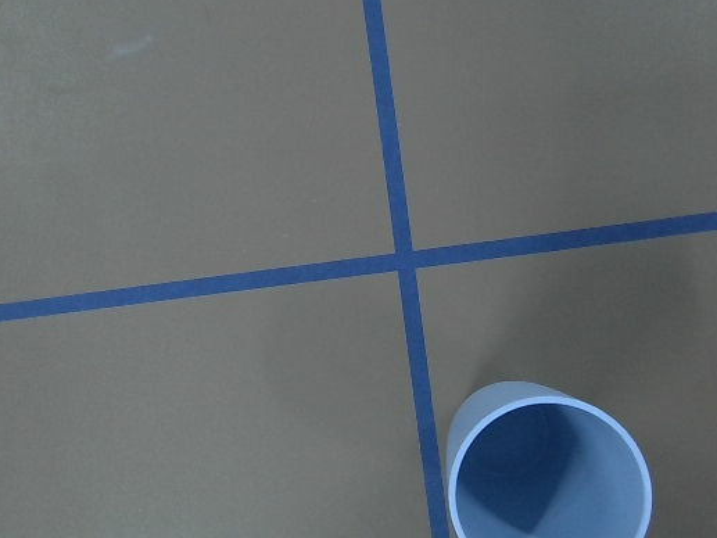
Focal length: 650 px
Let me check the distance from the spot at (642, 395) to the blue cup @ (548, 505). (Unit: inches) Say it as you would aloud. Three inches
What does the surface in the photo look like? It is a plain, flat, grey-brown surface divided by crossing lines.
Estimate depth: the blue cup @ (548, 505). (Unit: inches) Say it as you would aloud. Thirteen inches
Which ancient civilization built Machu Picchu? Machu Picchu was built by the Inca civilization.
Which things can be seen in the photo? A light blue cup and two crossing blue lines on a flat surface are in view.
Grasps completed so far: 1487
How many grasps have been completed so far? 1487 grasps
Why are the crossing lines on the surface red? They aren't red; the crossing lines are blue.
